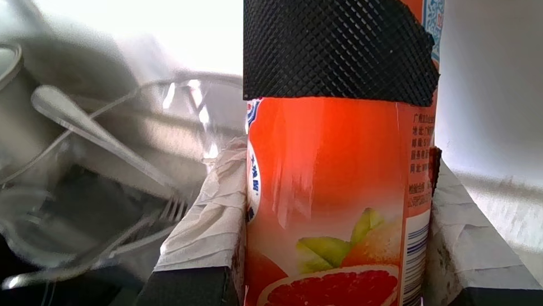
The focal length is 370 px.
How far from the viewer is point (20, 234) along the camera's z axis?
8.14 inches

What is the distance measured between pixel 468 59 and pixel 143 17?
0.248m

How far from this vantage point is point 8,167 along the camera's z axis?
32.3 cm

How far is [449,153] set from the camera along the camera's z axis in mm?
215

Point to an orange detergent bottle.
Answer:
(336, 183)

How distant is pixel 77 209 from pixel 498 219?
29.3 centimetres

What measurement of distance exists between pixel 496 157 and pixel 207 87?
216mm

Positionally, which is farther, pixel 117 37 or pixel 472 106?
pixel 117 37

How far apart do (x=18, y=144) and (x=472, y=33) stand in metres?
0.361

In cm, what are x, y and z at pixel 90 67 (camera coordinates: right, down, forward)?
(-19.3, -9.1, 40.3)

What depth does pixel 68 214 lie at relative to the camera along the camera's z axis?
262 mm

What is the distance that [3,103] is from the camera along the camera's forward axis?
1.059 feet

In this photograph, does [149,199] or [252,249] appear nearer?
[252,249]

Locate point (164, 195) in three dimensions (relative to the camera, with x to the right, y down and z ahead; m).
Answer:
(-0.091, 0.037, 0.315)

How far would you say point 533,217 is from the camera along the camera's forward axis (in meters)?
0.204

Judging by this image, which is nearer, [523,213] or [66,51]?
[523,213]

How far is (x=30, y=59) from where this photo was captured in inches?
18.53

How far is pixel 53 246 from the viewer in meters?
0.209
